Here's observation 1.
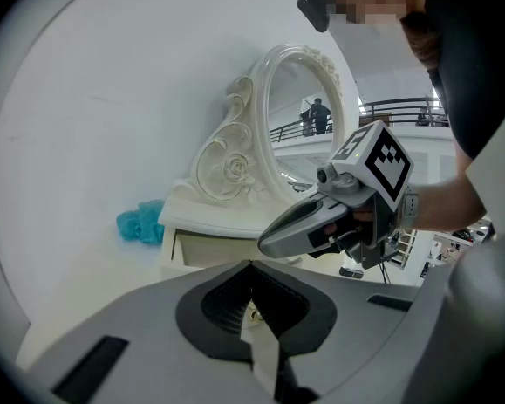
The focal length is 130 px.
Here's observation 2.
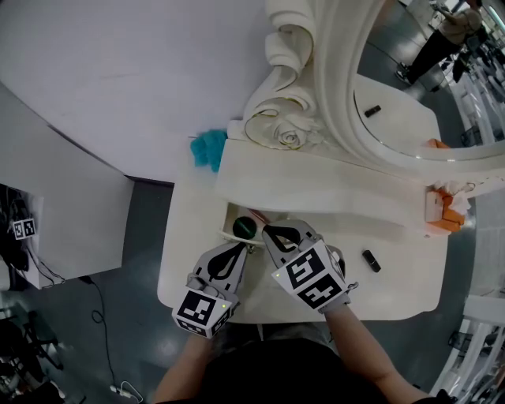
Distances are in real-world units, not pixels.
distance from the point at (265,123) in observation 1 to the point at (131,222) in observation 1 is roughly 361 mm
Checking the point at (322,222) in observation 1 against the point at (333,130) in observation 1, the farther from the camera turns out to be the point at (333,130) in observation 1.
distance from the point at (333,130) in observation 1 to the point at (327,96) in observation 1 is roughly 175 mm
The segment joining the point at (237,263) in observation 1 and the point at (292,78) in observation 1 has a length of 573 mm.
